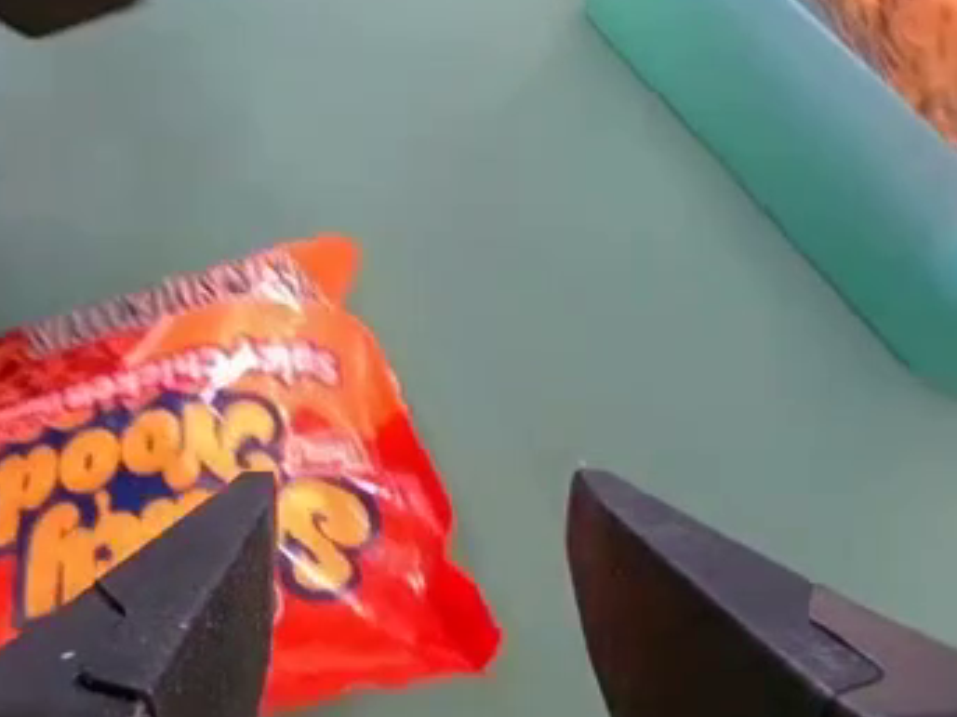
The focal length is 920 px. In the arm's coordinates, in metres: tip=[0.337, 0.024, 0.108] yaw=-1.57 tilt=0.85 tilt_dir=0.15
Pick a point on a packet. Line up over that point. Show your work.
Packet: pixel (126, 511)
Spot straight below the gripper: (484, 677)
Error right in the picture: about -0.067 m
Error up in the picture: about 0.024 m
Picture right, in the arm's axes = (cos(yaw), sin(yaw)) = (cos(-1.57), sin(-1.57)) = (0.001, -1.000)
Picture up, in the arm's axes = (-sin(yaw), cos(yaw)) = (1.000, 0.001)
Move = error right * picture right + error up * picture up = -0.067 * (0.001, -1.000) + 0.024 * (1.000, 0.001) = (0.024, 0.067) m
New position = tip + move = (0.337, 0.024) + (0.024, 0.067) = (0.361, 0.091) m
Distance to move = sqrt(0.024^2 + 0.067^2) = 0.071 m
Already lined up (within 0.02 m)? 0.071 >= 0.02, so no
